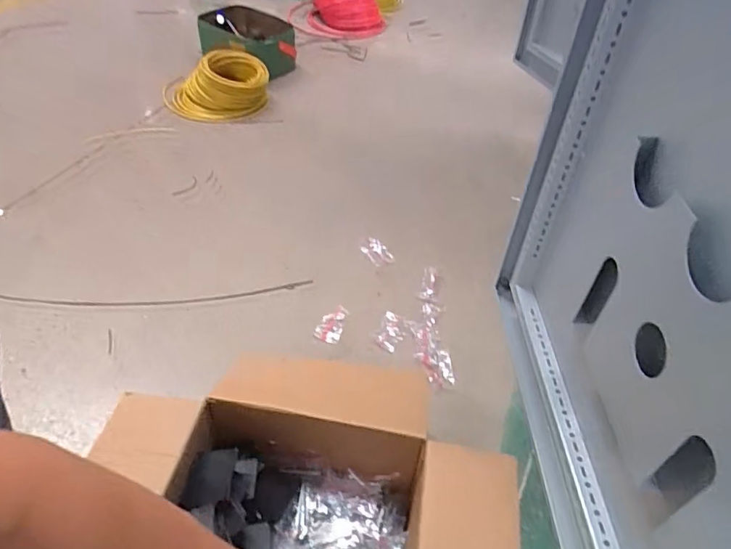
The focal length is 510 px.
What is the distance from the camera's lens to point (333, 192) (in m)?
1.26

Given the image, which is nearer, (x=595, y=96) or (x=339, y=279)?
(x=595, y=96)

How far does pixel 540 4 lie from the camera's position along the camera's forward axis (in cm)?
126.9

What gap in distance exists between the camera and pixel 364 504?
0.66m

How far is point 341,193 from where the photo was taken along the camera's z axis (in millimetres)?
1264

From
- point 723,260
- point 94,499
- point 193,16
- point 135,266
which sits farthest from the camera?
point 193,16

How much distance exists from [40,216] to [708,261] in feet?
4.01

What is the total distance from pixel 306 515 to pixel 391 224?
0.74 meters

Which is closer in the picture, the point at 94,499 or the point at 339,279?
the point at 94,499

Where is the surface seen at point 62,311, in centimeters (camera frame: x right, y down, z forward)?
(-54.5, 6.6, 91.8)

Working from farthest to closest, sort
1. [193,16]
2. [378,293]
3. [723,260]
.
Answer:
[193,16] → [378,293] → [723,260]

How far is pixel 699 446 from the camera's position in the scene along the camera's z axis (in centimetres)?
31.7

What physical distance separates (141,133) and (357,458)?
1.06 m

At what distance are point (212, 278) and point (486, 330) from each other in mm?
600

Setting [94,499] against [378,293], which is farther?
[378,293]

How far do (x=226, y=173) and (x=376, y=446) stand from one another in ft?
2.91

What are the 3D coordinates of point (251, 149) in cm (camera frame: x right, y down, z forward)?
(-30.2, -32.9, 135.5)

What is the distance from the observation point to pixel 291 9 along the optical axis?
2042mm

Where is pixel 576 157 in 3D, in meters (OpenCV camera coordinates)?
(0.222, -0.123, 0.539)

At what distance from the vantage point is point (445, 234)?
123.3cm

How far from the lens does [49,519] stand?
0.913 ft

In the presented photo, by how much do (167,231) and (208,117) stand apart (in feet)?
1.37

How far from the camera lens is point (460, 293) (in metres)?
1.02
